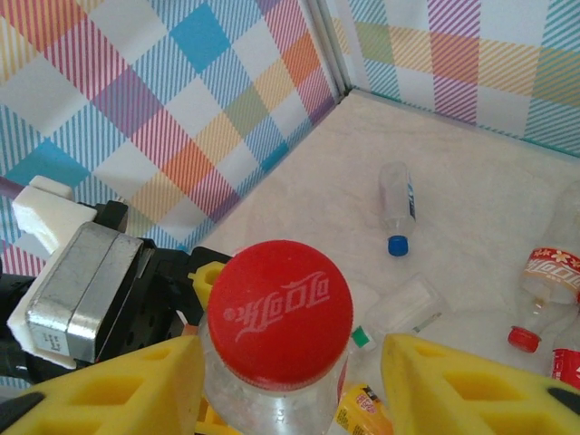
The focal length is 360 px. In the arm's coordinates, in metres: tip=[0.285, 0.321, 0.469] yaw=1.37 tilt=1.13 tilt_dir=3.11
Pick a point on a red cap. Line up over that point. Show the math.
Red cap: at (279, 313)
Spot straight below the gripper: (291, 353)
Offset right in the image ≈ 0.007 m, after correcting for the viewing angle (in raw pixels, the point is left of the landing spot)
Offset up in the image ≈ 0.000 m
Image right, in the arm's axes = (cos(yaw), sin(yaw)) = (cos(1.37), sin(1.37)) = (0.199, 0.980)
Image up, in the arm's axes = (-sin(yaw), cos(yaw)) = (-0.980, 0.199)
Move = offset right * image right + offset up * image up = 0.007 * (0.199, 0.980) + 0.000 * (-0.980, 0.199) = (0.001, 0.007) m
New position = tip + move = (0.285, 0.321) + (0.001, 0.007) = (0.286, 0.328) m
Length of the move = sqrt(0.001^2 + 0.007^2) = 0.007 m
Already lined up (within 0.02 m)? 0.007 < 0.02, so yes
